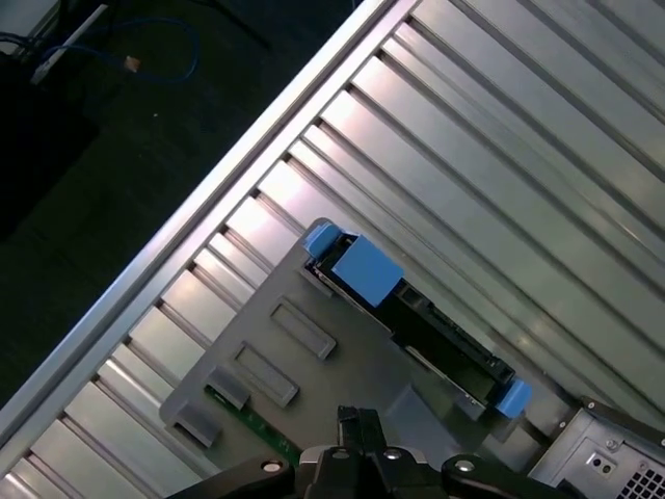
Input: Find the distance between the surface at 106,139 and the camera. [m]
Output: 1.155
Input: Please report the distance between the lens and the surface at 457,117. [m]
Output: 0.345
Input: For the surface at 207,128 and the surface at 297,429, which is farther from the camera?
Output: surface at 207,128
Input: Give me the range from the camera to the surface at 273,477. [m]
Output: 0.101
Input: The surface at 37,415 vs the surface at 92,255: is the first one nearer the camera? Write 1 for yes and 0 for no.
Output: 1
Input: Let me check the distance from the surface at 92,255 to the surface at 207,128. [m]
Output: 0.479
